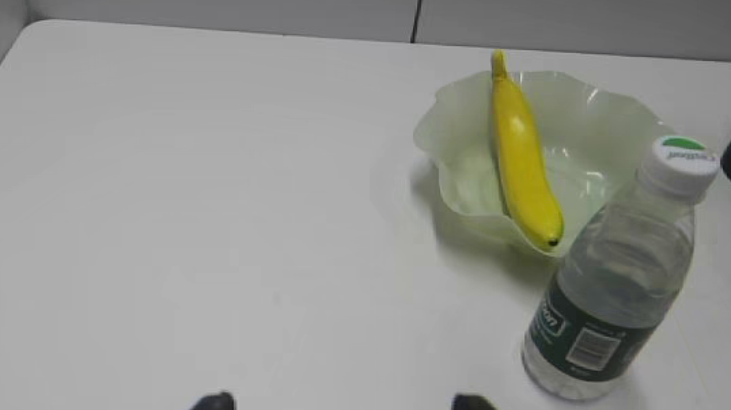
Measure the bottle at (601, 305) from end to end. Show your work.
Real size: about 16.5 cm
Opposite edges: (545, 390), (705, 149)
Size in the image = sqrt((705 - 545)^2 + (390 - 149)^2) = 289 px
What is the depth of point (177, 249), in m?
0.476
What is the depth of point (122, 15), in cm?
68.4
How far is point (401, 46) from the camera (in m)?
0.692
